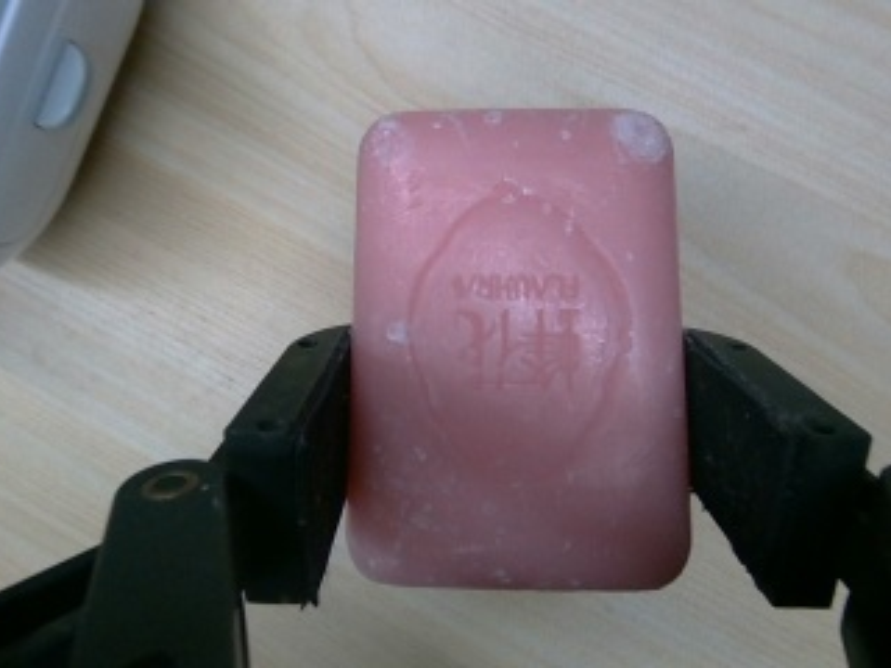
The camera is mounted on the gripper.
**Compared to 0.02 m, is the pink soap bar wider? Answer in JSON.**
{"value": true}

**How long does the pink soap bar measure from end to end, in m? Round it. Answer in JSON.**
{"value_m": 0.07}

